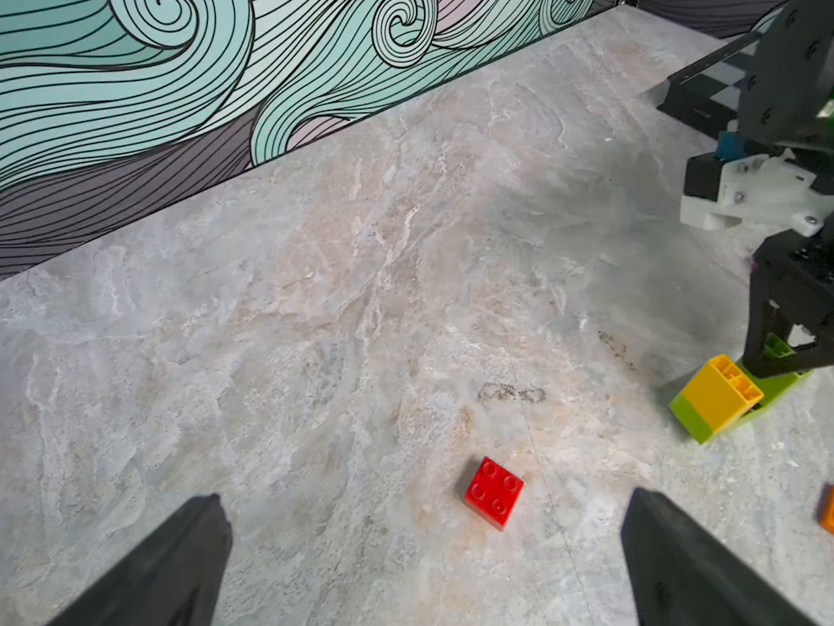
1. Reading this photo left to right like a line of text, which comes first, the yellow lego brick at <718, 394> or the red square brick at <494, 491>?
the red square brick
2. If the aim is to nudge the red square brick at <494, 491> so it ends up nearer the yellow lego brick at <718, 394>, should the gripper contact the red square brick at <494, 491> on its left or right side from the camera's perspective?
left
